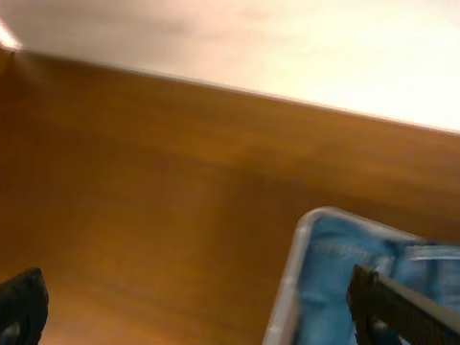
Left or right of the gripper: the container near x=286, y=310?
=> From the hand's current position, the container is to the right.
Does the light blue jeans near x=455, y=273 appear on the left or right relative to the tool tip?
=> With the gripper as reference, the light blue jeans sit to the right.
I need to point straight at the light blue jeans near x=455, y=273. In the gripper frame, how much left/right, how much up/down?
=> To line the gripper up with the light blue jeans near x=455, y=273 in its own frame, it should move 23.6 cm to the right and 13.5 cm down.
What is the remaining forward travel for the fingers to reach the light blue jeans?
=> Along the tool axis, the light blue jeans sit beyond the tool tip by 14.4 cm.
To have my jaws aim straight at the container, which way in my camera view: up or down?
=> Pointing the TCP at the container means moving it in the image down.
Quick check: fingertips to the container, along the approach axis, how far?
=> Counting only the direction the gripper points, the container is ahead of the jaw tips by 15.2 cm.
